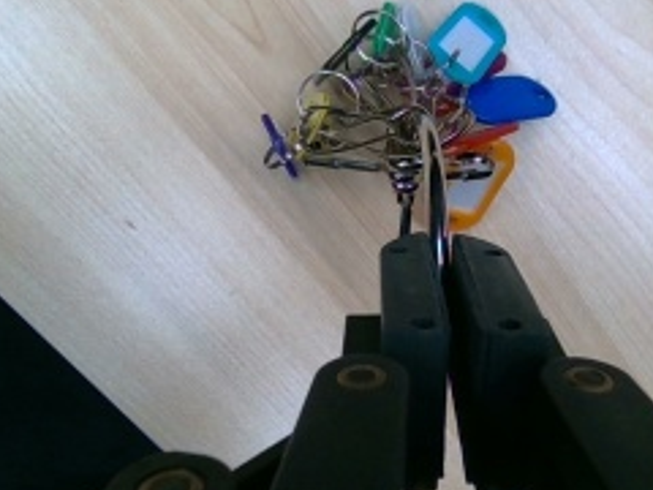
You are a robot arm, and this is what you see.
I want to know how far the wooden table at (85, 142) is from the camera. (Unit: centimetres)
About 22.5 cm.
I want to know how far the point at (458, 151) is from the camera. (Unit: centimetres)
About 21.7 cm.
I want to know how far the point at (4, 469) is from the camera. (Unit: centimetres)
About 27.6 cm.
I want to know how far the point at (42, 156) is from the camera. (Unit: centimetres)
About 22.5 cm.
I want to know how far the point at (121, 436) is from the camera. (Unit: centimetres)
About 27.0 cm.
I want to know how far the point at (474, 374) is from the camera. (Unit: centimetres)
About 7.8 cm.
